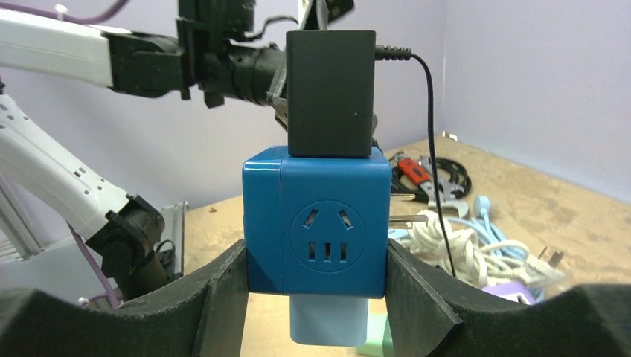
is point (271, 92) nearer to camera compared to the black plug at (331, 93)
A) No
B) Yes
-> A
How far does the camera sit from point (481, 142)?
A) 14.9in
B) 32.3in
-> B
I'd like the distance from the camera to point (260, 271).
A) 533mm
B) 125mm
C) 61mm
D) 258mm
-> B
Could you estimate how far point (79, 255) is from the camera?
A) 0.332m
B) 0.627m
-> B
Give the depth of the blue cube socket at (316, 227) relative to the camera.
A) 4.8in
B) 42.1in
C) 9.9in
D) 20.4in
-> A
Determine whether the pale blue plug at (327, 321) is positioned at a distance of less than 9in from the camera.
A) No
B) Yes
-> B
